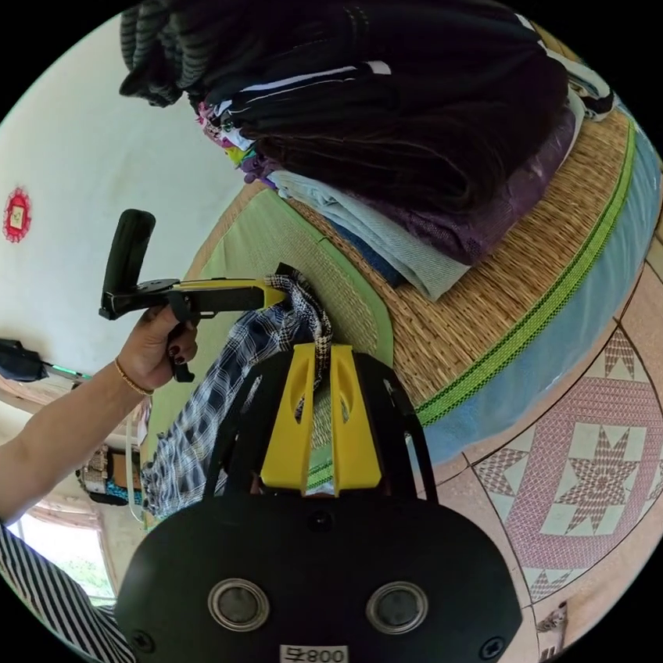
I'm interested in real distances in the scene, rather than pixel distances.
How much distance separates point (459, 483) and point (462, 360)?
2.070 ft

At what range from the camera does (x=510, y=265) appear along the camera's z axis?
12.6 centimetres

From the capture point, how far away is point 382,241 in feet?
0.523

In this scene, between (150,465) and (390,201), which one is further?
(150,465)

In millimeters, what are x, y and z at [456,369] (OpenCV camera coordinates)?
(85, 24, 132)

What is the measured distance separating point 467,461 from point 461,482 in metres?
0.067

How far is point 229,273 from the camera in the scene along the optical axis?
0.490 m

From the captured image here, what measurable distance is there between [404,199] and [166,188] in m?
1.004

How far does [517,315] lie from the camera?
11.5 cm

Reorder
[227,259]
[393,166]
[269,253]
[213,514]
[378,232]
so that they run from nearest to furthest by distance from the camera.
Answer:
[213,514]
[393,166]
[378,232]
[269,253]
[227,259]

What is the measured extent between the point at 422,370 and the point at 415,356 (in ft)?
0.040

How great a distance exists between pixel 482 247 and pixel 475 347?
64 millimetres

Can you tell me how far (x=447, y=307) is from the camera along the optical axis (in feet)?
0.495

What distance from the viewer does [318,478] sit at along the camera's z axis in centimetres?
17.1

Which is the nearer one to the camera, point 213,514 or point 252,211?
point 213,514

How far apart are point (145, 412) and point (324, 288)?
1.261 metres

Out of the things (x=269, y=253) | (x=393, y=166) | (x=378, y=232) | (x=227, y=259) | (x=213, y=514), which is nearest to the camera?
(x=213, y=514)

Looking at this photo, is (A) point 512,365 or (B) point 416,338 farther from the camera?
(B) point 416,338

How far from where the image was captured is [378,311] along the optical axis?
0.189 metres

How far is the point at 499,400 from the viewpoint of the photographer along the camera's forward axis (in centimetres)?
12.9

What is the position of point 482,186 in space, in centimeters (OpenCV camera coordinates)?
(6.7, -6.6, 7.2)

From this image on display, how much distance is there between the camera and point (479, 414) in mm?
133

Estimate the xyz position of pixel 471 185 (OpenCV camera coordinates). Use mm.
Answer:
(62, -66, 74)
